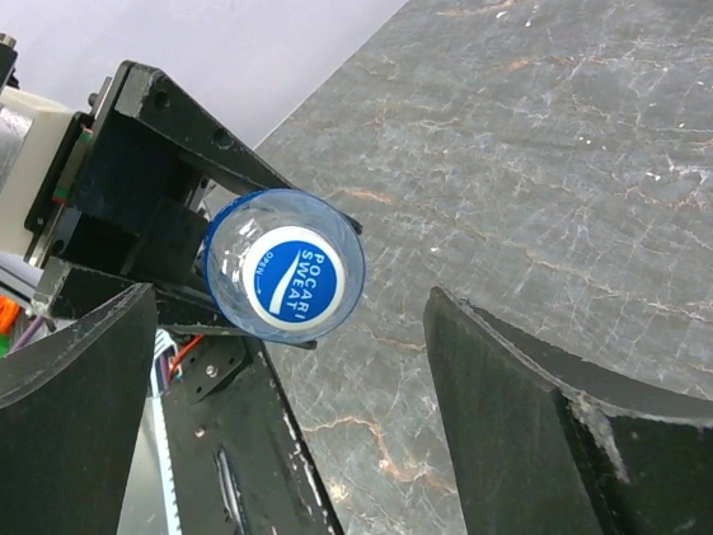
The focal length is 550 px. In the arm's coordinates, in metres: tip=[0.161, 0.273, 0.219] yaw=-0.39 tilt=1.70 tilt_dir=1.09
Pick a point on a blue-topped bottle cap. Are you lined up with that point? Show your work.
Blue-topped bottle cap: pixel (292, 264)
Going straight down, the gripper lands at: (556, 528)
Offset right in the picture ≈ 0.000 m
Offset up in the picture ≈ 0.012 m
Picture right, in the arm's axes = (cos(yaw), sin(yaw)) = (cos(-0.39), sin(-0.39)) = (0.925, -0.380)
Picture up, in the arm's axes = (-sin(yaw), cos(yaw)) = (0.380, 0.925)
Move = offset right × picture right + offset up × picture up = 0.000 × (0.925, -0.380) + 0.012 × (0.380, 0.925) = (0.005, 0.011) m
Goal = tip + move = (0.161, 0.273) + (0.005, 0.011) = (0.166, 0.284) m
Distance to move = √(0.005² + 0.011²) = 0.012 m
Lined up (within 0.02 m)? 0.012 < 0.02, so yes
